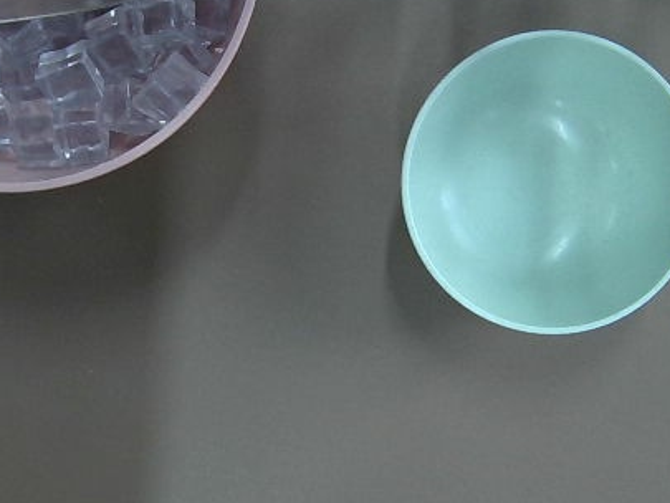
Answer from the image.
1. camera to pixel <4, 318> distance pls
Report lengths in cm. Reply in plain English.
In camera coordinates, pixel <4, 318> has a depth of 38.2 centimeters.
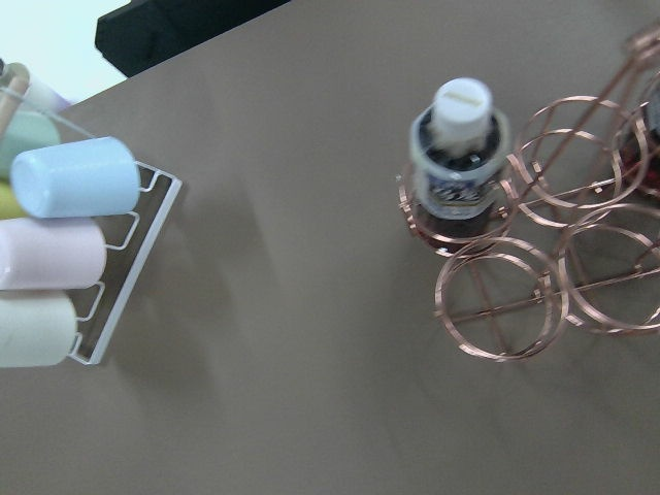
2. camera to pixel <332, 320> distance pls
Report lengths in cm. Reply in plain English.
In camera coordinates, pixel <332, 320> has a depth of 52.6 centimeters.
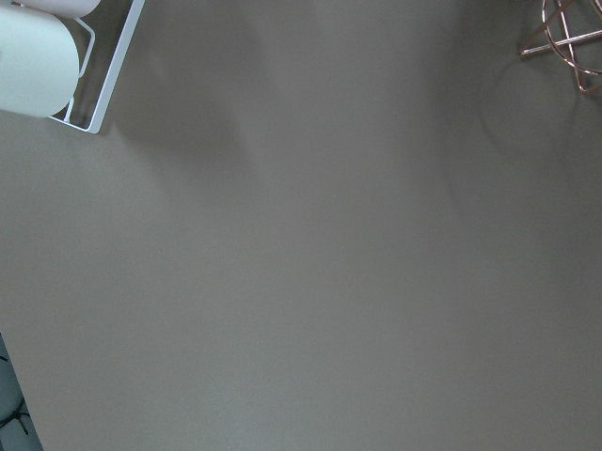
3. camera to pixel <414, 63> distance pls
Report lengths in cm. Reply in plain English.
In camera coordinates, pixel <414, 63> has a depth of 36.8 centimeters.
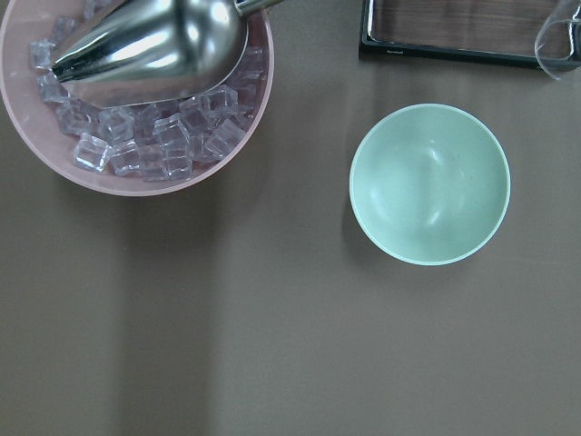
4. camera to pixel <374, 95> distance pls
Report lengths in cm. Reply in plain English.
In camera coordinates, pixel <374, 95> has a depth of 40.7 centimeters.
